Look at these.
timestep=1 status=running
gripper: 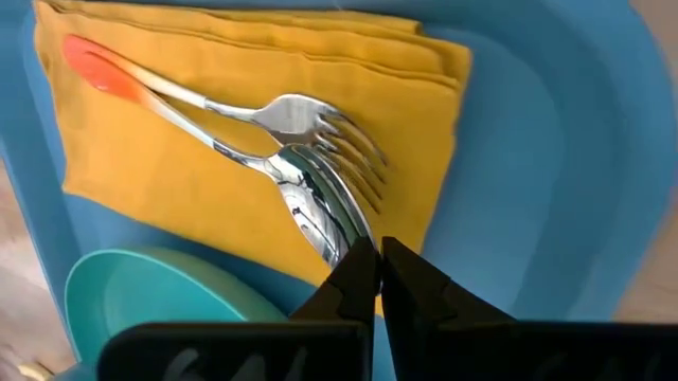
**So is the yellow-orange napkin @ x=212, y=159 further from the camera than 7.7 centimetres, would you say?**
yes

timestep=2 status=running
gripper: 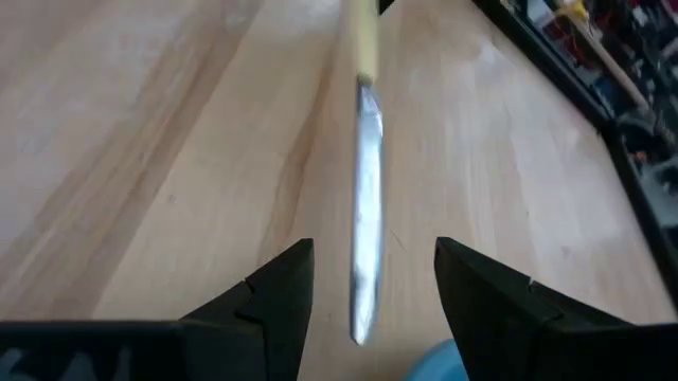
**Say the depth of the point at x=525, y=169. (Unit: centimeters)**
29.9

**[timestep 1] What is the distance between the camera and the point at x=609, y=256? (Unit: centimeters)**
10.5

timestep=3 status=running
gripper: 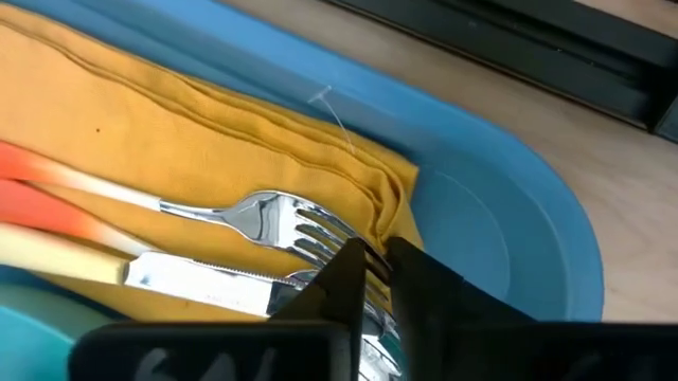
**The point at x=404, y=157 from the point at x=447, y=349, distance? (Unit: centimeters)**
6.5

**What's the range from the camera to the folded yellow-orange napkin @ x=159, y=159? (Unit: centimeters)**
12.2

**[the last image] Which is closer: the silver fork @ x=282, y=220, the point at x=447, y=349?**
point at x=447, y=349

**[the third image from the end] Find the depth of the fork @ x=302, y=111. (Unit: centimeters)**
12.7

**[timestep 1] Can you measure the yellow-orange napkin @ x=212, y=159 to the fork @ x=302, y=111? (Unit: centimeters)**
6.1

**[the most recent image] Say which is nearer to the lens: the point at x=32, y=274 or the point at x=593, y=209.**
point at x=593, y=209

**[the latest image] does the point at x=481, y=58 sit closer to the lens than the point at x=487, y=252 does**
yes

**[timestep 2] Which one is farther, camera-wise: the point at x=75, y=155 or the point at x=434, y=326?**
point at x=434, y=326

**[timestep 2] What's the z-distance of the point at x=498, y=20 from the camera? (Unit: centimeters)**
43.8

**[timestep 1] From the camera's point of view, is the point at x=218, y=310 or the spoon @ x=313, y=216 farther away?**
point at x=218, y=310

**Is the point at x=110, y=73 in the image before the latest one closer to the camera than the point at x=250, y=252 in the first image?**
yes

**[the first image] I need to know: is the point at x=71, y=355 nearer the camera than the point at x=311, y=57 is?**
no

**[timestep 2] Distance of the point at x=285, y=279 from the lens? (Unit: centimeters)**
7.4

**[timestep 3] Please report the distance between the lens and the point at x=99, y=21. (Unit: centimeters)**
11.6

